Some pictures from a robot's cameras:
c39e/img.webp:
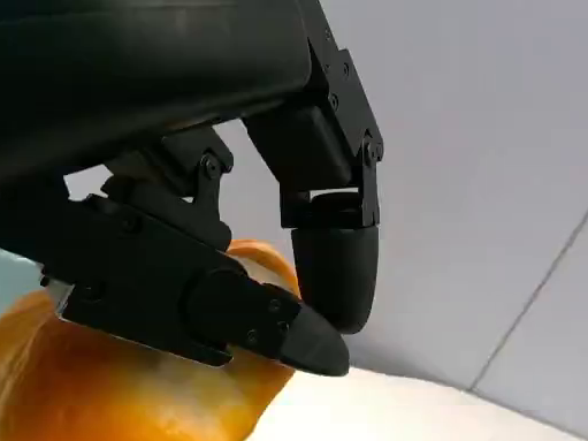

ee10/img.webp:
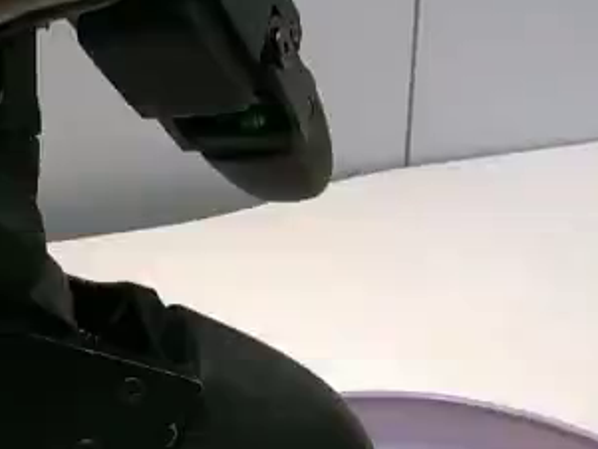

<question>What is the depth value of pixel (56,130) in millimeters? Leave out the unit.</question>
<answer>392</answer>
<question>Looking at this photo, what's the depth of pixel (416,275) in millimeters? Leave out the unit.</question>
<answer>364</answer>
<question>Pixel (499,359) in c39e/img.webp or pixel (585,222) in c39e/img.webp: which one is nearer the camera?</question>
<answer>pixel (585,222) in c39e/img.webp</answer>
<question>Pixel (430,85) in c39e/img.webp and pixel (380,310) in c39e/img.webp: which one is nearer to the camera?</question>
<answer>pixel (430,85) in c39e/img.webp</answer>
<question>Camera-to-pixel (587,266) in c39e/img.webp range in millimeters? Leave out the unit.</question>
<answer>362</answer>
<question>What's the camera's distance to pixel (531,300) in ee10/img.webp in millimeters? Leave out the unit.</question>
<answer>342</answer>
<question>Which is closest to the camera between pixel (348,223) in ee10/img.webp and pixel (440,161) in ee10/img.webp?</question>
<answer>pixel (348,223) in ee10/img.webp</answer>
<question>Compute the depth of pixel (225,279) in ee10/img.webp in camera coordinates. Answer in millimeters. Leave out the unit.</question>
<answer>363</answer>
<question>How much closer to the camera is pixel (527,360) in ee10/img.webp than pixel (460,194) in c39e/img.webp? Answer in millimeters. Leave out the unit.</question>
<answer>54</answer>
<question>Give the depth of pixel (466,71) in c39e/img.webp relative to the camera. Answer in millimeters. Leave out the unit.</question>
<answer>328</answer>
